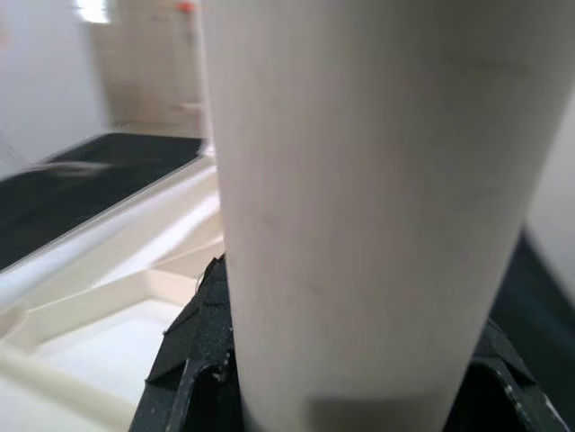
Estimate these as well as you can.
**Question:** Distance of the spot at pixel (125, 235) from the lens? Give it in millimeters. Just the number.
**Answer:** 394

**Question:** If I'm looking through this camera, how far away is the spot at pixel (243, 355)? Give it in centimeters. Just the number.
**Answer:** 5.7

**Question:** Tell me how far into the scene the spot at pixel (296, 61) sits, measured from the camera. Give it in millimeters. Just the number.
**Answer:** 39

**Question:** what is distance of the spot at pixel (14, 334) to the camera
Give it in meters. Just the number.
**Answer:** 0.275

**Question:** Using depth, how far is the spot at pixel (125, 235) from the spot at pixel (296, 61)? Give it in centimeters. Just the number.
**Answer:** 39.9

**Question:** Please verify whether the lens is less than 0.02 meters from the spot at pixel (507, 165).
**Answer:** No.

